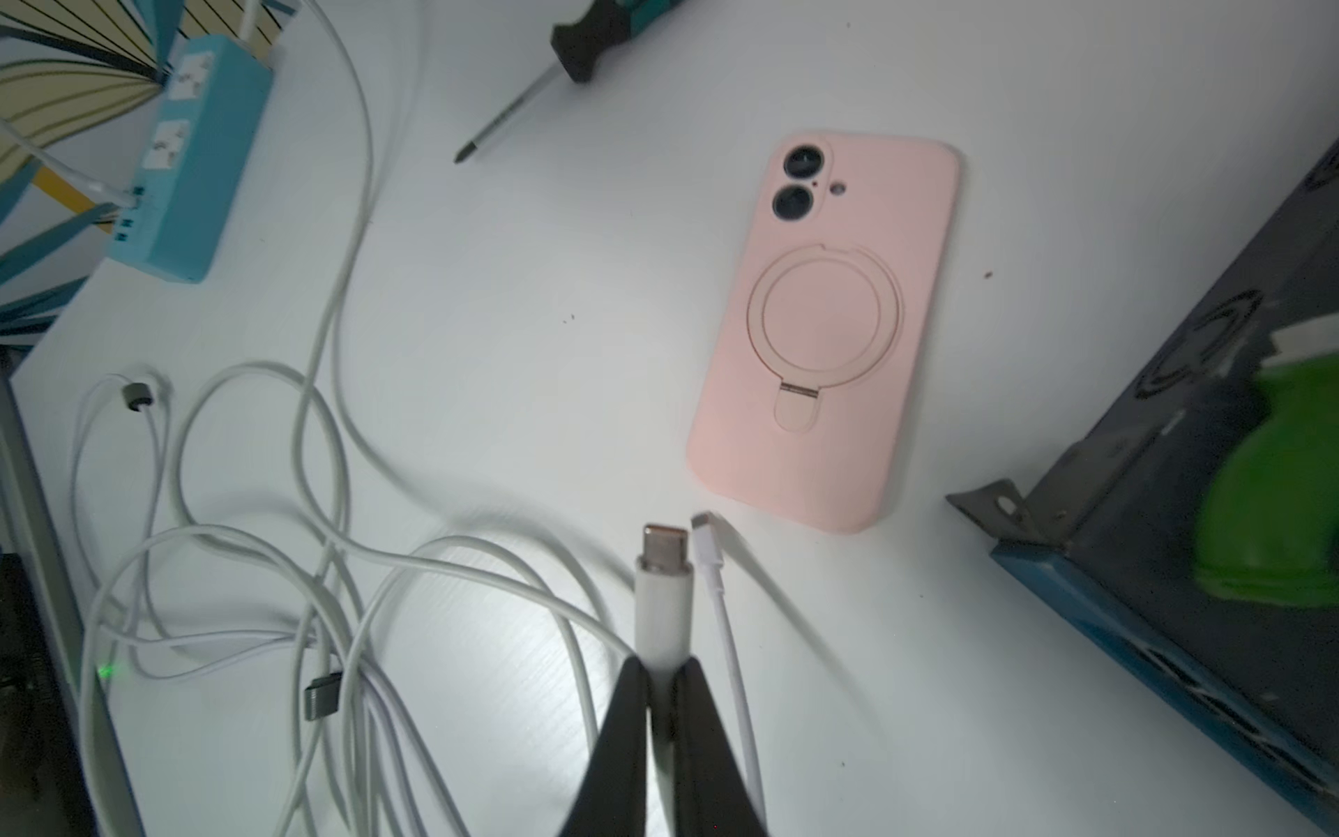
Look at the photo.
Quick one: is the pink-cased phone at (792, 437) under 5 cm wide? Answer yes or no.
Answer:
no
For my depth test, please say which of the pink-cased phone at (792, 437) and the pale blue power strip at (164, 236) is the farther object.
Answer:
the pale blue power strip
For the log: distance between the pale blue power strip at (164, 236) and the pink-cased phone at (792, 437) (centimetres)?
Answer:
approximately 41.0 cm
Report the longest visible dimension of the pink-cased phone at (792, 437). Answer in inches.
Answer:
approximately 6.1 in
